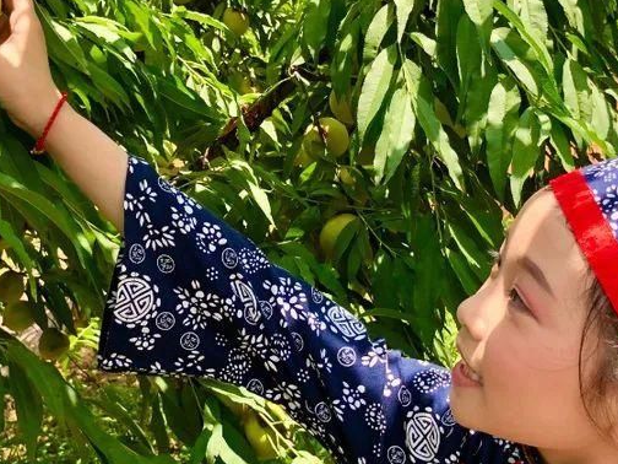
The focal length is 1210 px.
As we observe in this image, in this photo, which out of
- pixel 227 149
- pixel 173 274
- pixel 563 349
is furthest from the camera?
pixel 227 149

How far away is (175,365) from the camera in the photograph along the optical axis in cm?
152

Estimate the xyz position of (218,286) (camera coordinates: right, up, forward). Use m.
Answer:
(-0.11, -0.07, 1.48)

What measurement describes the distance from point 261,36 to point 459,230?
1.06 metres

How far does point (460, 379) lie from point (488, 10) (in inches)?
21.9

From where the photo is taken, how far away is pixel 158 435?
1.83 metres

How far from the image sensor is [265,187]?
1.97 m

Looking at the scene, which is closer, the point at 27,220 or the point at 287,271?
the point at 27,220

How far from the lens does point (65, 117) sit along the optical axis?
4.35 feet

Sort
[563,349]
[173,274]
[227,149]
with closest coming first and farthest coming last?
[563,349], [173,274], [227,149]

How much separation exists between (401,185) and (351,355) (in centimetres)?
46

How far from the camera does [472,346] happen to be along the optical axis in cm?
125

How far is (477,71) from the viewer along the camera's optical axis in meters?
1.62

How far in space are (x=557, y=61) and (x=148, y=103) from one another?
1.96 ft

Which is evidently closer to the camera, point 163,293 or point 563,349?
point 563,349

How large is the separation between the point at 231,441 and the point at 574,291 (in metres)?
0.63

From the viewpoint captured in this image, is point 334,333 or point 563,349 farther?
point 334,333

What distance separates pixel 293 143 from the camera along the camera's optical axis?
2.20 m

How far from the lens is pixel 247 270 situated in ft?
4.84

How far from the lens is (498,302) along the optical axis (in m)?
1.25

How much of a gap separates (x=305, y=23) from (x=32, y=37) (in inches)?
26.5

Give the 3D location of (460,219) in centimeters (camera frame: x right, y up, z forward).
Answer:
(23, 2, 186)

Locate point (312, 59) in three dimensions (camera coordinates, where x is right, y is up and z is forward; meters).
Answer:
(0.00, 0.28, 1.96)
